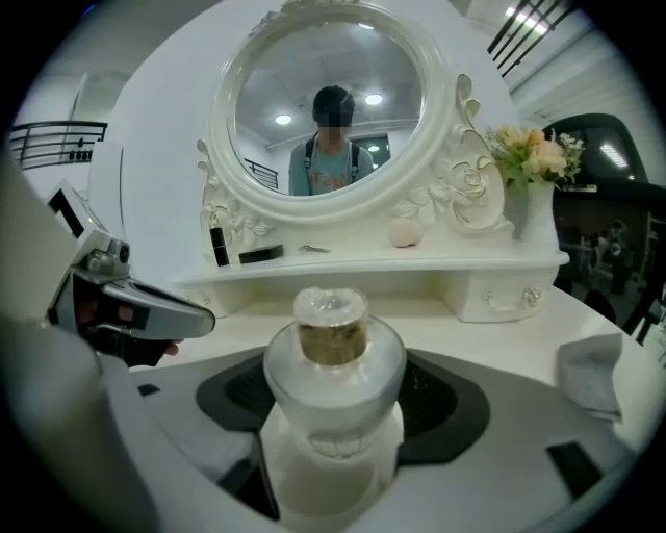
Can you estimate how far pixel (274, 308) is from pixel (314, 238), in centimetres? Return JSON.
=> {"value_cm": 14.9}
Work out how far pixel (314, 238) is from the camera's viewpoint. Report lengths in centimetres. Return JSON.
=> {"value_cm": 28.2}
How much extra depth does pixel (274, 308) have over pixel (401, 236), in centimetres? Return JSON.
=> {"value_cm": 6.3}
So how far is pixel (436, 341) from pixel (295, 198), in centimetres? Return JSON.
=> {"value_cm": 29.9}
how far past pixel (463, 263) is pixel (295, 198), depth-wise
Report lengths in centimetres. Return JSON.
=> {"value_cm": 12.7}
